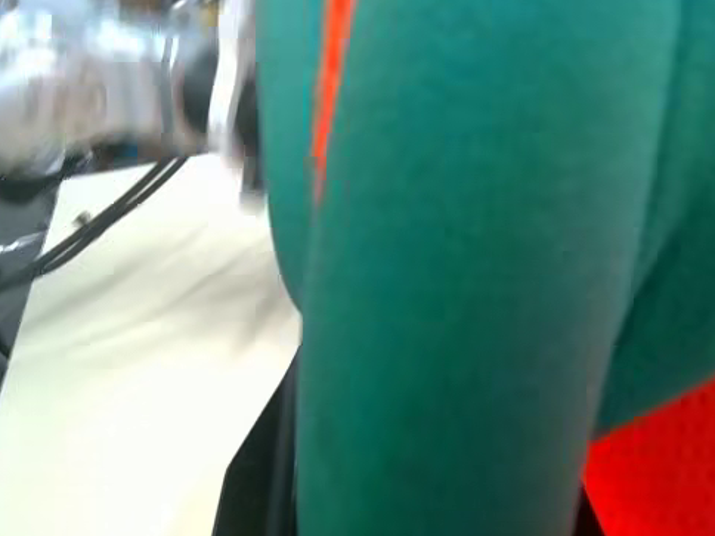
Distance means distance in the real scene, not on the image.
How much distance lies between the point at 183,331 and the point at 625,84, point to point?
Answer:
I get 317 mm.
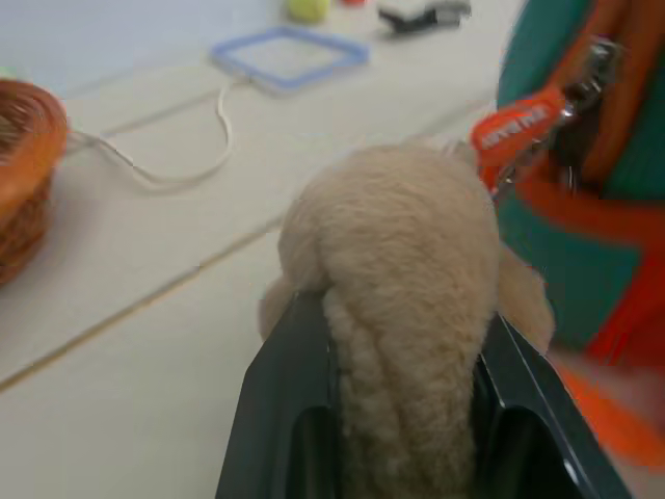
How much distance lies between the orange tag at pixel 514,123 and the tan plush at pixel 400,270, point to point?
Answer:
I get 60 mm.
